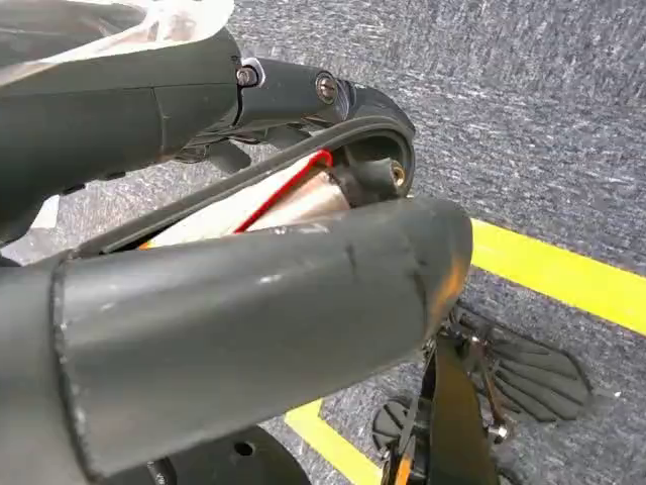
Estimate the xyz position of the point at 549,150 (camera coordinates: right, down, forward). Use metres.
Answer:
(0.269, -0.110, 0.542)

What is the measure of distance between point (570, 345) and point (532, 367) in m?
0.051

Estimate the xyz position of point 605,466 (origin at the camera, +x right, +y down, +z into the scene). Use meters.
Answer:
(0.317, 0.253, 0.512)

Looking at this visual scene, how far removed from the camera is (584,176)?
1.704ft

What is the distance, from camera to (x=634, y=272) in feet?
1.622

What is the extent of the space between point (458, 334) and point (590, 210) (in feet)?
0.704

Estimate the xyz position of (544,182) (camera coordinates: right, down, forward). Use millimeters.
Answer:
(265, -72, 545)

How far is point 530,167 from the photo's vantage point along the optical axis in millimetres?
554

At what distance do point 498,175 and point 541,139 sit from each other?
63 millimetres

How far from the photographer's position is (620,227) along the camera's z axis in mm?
500

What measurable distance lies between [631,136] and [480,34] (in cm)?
22.3

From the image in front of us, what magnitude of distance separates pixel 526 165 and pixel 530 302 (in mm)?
169

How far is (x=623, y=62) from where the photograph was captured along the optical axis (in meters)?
0.497

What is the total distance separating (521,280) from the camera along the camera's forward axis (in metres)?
0.563

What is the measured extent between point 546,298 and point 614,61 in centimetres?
27.5

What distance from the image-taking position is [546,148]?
21.41 inches

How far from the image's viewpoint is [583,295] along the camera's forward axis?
0.523m

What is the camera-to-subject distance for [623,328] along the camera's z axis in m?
0.501
